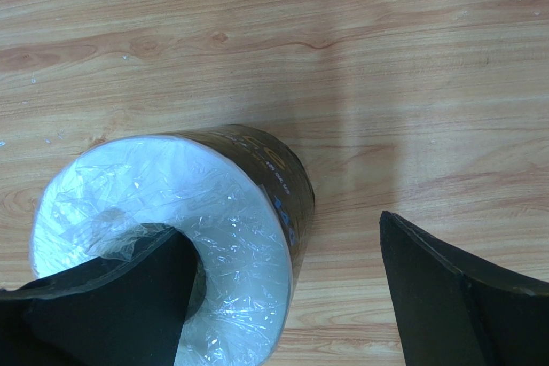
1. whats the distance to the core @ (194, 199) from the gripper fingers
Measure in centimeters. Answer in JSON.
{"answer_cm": 5.2}
